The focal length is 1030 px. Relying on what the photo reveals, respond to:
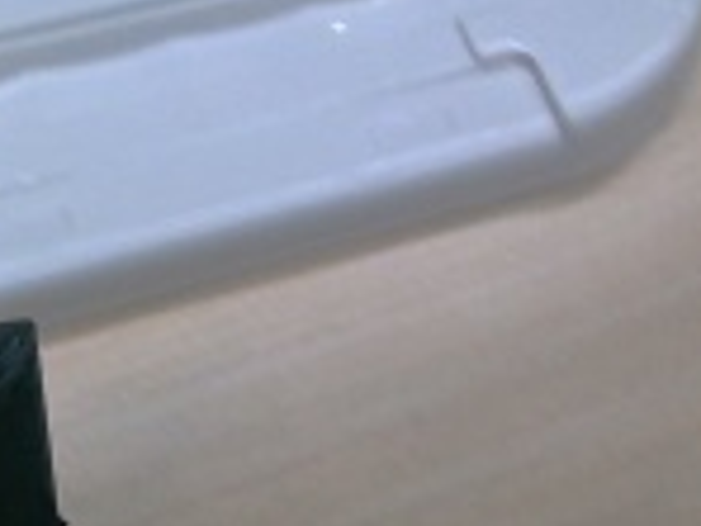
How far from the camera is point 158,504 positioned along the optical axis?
12.8 cm

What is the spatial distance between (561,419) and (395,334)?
0.082ft

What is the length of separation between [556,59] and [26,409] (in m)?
0.093

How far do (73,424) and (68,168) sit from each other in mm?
34

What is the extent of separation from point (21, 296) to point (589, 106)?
8.1 centimetres

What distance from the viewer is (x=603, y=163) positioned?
6.00 inches

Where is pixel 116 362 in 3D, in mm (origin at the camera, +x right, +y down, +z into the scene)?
(-31, 13, 138)

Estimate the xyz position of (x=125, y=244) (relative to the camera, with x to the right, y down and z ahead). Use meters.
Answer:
(-0.029, -0.002, 0.136)

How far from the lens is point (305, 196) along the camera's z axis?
140 millimetres

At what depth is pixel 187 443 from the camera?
0.433ft

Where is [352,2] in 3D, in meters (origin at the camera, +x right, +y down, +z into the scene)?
(0.001, -0.039, 0.157)

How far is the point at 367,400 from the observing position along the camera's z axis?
0.135 meters

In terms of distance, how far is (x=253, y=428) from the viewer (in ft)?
0.436

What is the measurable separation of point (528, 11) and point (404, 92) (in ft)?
0.075

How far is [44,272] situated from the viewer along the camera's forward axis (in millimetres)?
135

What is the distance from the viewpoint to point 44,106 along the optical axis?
14.9cm

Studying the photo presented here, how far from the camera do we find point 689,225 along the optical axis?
0.147 metres

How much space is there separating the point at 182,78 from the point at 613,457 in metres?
0.080
